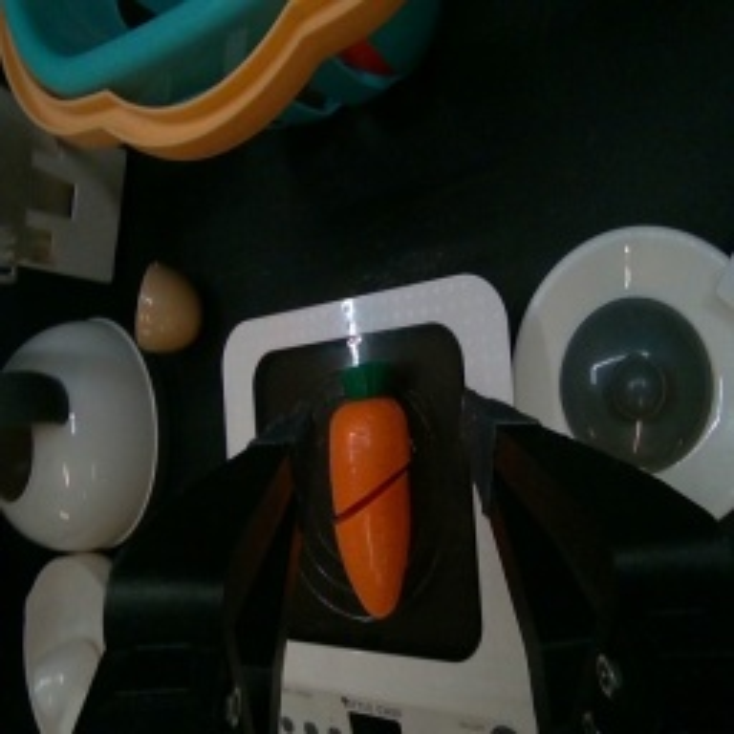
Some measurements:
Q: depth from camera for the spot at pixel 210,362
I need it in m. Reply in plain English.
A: The z-distance from the camera to the spot at pixel 210,362 is 0.286 m.
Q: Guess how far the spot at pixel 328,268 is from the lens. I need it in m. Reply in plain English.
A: The range from the camera to the spot at pixel 328,268 is 0.250 m.
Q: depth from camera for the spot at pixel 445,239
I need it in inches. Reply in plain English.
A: The z-distance from the camera to the spot at pixel 445,239 is 8.8 in.
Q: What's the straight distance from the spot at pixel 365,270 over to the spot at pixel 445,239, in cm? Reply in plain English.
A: The 3D distance between the spot at pixel 365,270 and the spot at pixel 445,239 comes to 4.5 cm.
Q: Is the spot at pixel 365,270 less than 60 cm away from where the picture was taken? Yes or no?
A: yes
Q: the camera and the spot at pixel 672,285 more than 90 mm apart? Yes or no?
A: yes
